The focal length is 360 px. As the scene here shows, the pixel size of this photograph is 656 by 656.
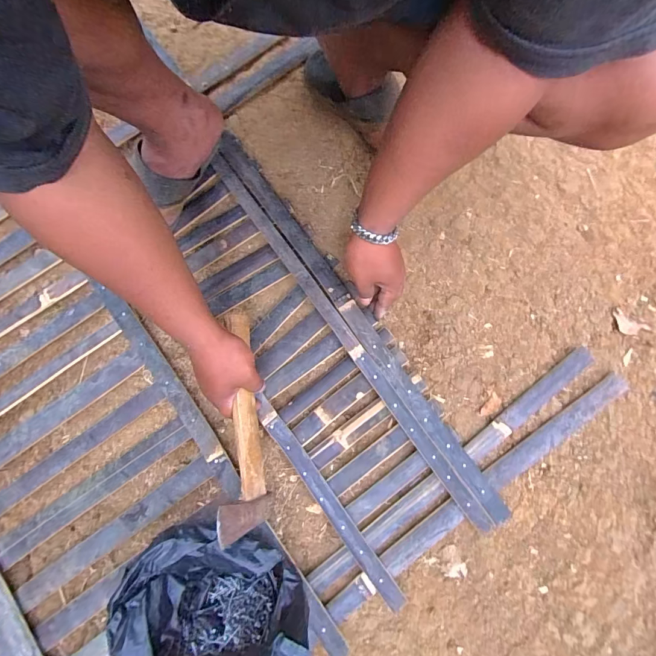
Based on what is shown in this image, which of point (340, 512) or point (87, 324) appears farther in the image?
point (87, 324)

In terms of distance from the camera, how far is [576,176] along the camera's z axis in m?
0.601

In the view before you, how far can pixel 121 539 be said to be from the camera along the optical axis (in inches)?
19.48

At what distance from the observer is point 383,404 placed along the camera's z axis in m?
0.523

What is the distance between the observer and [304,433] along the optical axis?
517mm

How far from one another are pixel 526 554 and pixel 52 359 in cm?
73.8

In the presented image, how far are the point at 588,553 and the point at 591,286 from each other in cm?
39.1

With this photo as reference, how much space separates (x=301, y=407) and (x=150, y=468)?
23.1 cm

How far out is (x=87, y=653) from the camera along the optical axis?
18.41 inches

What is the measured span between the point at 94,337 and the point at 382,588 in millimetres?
534

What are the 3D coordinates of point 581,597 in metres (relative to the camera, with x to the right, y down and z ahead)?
(0.346, 0.369, 0.496)

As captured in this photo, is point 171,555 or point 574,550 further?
point 574,550

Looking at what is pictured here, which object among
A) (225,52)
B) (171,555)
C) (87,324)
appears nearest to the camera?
(171,555)

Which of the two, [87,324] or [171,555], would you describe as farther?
[87,324]

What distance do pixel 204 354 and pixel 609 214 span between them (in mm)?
662

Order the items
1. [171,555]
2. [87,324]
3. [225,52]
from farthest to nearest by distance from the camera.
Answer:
[225,52] → [87,324] → [171,555]

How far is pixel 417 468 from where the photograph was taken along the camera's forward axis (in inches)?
20.13

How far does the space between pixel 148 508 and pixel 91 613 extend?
14.2 cm

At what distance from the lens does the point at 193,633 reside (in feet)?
1.492

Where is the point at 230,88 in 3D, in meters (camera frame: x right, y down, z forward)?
(-0.162, -0.398, 0.605)

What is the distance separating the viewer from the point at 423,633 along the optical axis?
0.491 metres

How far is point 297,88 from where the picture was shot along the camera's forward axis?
605mm

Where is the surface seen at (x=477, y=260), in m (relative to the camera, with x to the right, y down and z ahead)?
(0.236, -0.107, 0.574)
